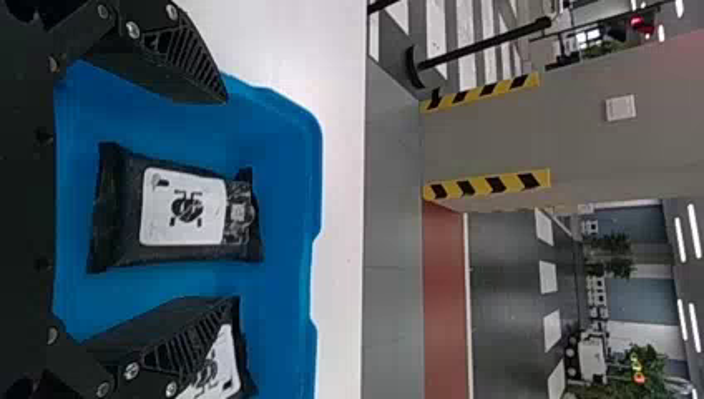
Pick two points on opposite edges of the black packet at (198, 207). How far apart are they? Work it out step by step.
Actual size ≈ 12.5 cm
Edge pixels: (95, 207), (258, 207)
Size in the image = 258 − 95 = 163 px
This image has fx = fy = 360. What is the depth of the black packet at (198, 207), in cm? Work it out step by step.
Depth = focal length × actual size / size in the image = 360 × 12.5 / 163 = 27.6 cm
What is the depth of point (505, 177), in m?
2.171
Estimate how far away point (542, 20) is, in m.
2.193
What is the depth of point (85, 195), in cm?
25.7
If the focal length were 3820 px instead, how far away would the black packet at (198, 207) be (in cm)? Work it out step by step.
Depth = focal length × actual size / size in the image = 3820 × 12.5 / 163 = 292.9 cm
